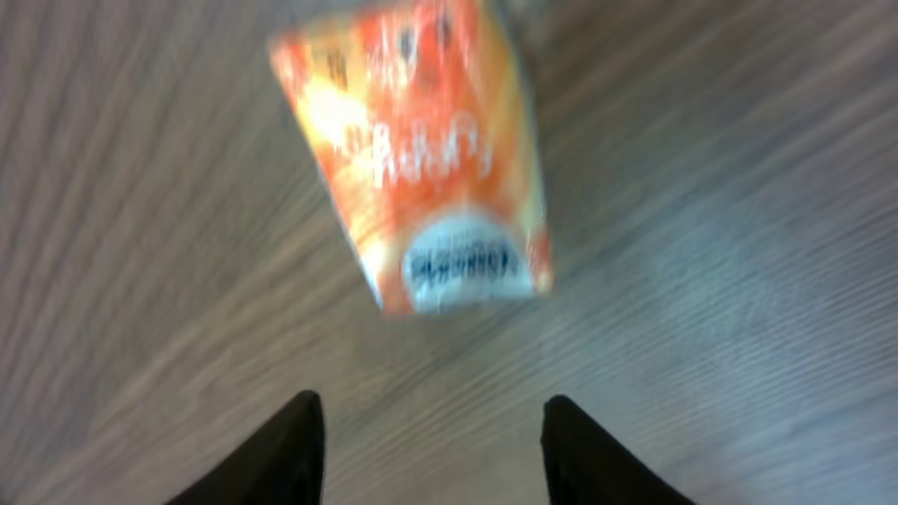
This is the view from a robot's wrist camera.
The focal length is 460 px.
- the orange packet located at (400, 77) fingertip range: 7.2 cm.
